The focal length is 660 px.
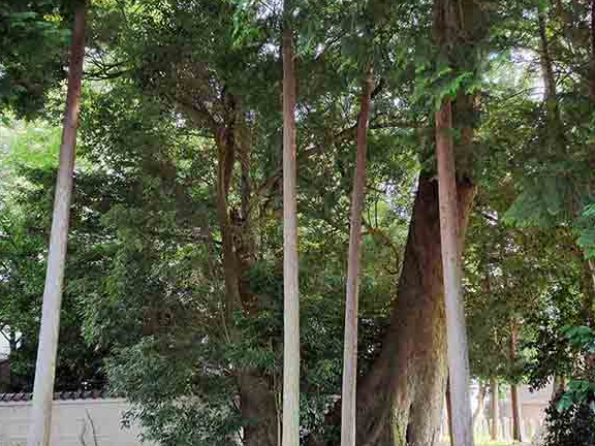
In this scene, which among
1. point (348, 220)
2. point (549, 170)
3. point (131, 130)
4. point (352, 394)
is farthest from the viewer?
point (348, 220)

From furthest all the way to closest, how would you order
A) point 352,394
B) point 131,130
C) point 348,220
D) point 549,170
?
point 348,220 > point 131,130 > point 352,394 > point 549,170

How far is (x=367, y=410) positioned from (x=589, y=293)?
565 centimetres

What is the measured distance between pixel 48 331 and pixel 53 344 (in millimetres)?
130

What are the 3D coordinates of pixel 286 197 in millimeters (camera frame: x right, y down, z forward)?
(-112, -262, 6859)

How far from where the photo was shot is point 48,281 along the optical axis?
6378 millimetres

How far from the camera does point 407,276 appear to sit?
10681 mm

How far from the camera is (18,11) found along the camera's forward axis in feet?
20.6

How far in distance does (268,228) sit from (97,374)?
565 cm

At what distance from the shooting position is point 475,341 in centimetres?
1303

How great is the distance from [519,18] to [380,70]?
1538mm

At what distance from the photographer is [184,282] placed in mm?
10556

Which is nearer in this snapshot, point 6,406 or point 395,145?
point 395,145

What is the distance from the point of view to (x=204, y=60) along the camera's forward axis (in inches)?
377

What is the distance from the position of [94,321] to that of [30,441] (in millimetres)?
4436

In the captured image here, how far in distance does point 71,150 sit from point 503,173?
5.26 metres

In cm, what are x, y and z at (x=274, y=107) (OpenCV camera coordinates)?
(-30, -152, 873)

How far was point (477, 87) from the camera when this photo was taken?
5894 mm

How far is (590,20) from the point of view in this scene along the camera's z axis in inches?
299

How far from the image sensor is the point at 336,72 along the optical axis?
28.1ft

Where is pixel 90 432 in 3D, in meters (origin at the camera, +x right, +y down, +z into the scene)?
(-4.06, 4.10, 12.88)

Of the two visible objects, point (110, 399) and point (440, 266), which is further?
point (110, 399)
